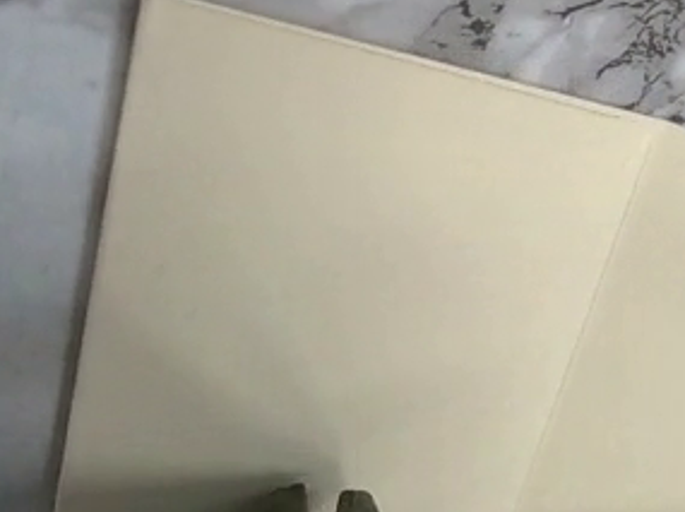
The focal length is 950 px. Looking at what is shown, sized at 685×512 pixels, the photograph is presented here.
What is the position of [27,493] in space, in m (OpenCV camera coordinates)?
(-0.040, 0.030, 0.118)

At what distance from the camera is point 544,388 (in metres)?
0.181

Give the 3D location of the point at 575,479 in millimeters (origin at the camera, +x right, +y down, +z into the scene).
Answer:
(49, 47, 194)

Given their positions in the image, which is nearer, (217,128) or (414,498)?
(217,128)

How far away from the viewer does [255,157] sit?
4.79 inches

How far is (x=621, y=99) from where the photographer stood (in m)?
0.169

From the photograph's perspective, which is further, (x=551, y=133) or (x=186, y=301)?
(x=551, y=133)

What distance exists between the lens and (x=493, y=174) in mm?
152

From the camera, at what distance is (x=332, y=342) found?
14.1cm

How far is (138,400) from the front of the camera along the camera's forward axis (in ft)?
0.401

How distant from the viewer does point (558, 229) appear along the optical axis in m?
0.167

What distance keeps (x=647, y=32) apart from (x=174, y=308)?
98mm

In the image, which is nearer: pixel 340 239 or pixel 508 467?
pixel 340 239

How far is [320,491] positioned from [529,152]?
2.55 inches

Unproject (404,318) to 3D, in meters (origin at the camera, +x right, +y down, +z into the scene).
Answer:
(0.010, 0.010, 0.150)

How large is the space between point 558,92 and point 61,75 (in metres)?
0.085

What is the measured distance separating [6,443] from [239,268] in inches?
1.44

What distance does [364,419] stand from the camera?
0.497 feet

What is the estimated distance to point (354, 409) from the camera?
5.87 inches

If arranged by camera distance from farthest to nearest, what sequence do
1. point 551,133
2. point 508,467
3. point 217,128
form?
point 508,467 → point 551,133 → point 217,128

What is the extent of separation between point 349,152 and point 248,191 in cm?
1.7

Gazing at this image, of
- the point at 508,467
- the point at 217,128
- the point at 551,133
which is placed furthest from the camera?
the point at 508,467

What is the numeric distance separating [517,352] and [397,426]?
1.15 inches
